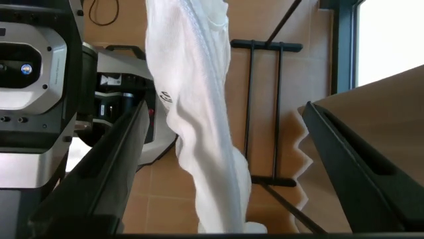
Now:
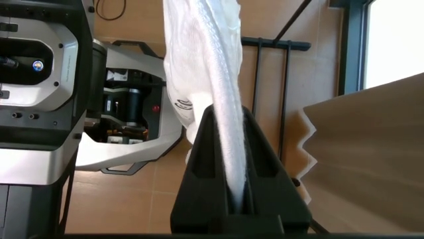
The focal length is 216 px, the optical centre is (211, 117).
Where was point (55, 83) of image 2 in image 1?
[44, 86]
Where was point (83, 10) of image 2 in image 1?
[72, 13]
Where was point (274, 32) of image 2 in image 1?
[266, 34]
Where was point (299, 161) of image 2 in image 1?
[295, 162]
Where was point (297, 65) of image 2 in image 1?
[290, 66]
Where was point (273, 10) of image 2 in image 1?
[264, 13]
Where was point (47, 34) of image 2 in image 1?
[35, 37]
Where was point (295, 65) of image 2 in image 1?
[288, 66]
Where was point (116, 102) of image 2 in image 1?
[111, 107]
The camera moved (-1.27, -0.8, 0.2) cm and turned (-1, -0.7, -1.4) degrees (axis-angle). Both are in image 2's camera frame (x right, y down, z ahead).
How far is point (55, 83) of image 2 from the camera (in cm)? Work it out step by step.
Same point in image 1: (44, 86)
Lens distortion: small
Without the rotation = (44, 86) rotated by (1, 0.7, 1.4) degrees = (49, 78)
Disparity in x = 49 - 55 = -6 px, too small to triangulate
Depth by eye ≈ 35.1 cm
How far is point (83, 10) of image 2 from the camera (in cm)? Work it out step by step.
Same point in image 1: (72, 13)
Lens distortion: small
Without the rotation = (72, 13) rotated by (1, 0.7, 1.4) degrees = (77, 6)
Disparity in x = 77 - 83 = -6 px, too small to triangulate
Depth by eye ≈ 37.9 cm
